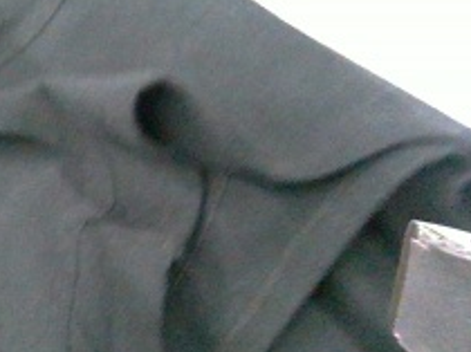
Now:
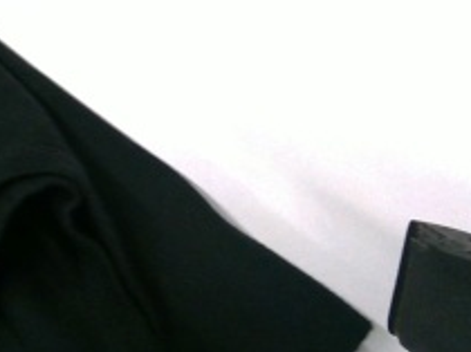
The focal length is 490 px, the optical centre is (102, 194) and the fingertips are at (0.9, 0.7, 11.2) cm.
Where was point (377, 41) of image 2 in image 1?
out of view
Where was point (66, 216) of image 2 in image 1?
[456, 187]
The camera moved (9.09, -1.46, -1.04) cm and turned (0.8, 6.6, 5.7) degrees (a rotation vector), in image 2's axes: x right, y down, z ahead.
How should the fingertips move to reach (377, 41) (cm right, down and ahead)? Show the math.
Same point in image 1: out of view, so can't triangulate
Depth by eye ~ 19.3 cm
Right of the camera ~ 11.0 cm
Down from the camera ~ -6.1 cm
From the fingertips = (right, down, depth) - fingertips = (11.0, -6.1, 19.3) - (0.9, 0.7, 11.2) = (10.1, -6.8, 8.1) cm
Is that point where the fingertips would close? no
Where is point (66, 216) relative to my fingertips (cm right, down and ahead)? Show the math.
Same point in image 1: (456, 187)
Lens distortion: small
With the camera's turn undone = (456, 187) rotated by (-0.8, -6.6, -5.7) degrees = (374, 164)
Disparity in x = 374 - 66 = 308 px
Pixels from centre = 374 - 102 = 272 px
Depth = (focal length * move right - pixels from centre * move ahead) / disparity = (490 * 9.09 - 272 * (-1.04)) / 308 = (4454.1 - (-282.88)) / 308 = 4736.98 / 308 = 15.4 cm
Right of the camera = (x - centre x) * depth / focal length = (66 - 102) * 15.4 / 490 = -1.1 cm
Down from the camera = (y - centre y) * depth / focal length = (216 - 194) * 15.4 / 490 = 0.7 cm
From the fingertips = (right, down, depth) - fingertips = (-1.1, 0.7, 15.4) - (0.9, 0.7, 11.2) = (-2.0, 0.0, 4.2) cm
Is that point where the fingertips would close? no
